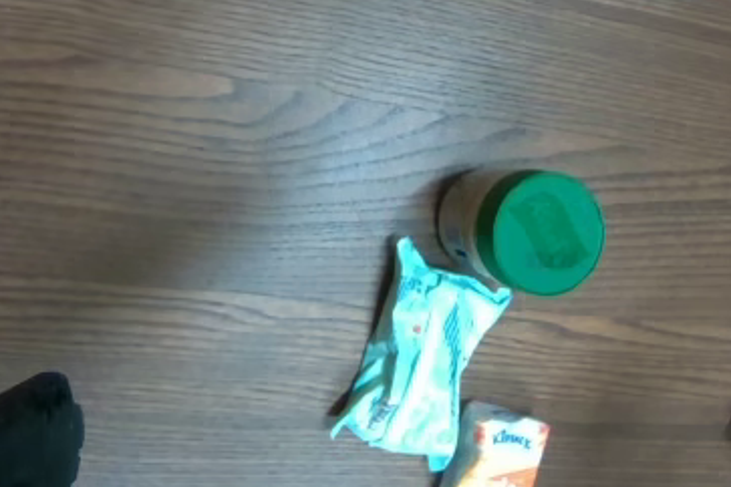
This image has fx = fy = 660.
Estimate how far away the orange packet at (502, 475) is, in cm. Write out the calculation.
Physical size: about 5.2 cm
Edges: (454, 461), (533, 485)
Size in pixels = sqrt((533 - 454)^2 + (485 - 461)^2) = 83 px
Distance = focal length * physical size / size in pixels = 660 * 5.2 / 83 = 41.3 cm
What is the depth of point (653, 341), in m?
0.460
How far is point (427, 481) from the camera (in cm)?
41.6
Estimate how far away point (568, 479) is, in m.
0.444
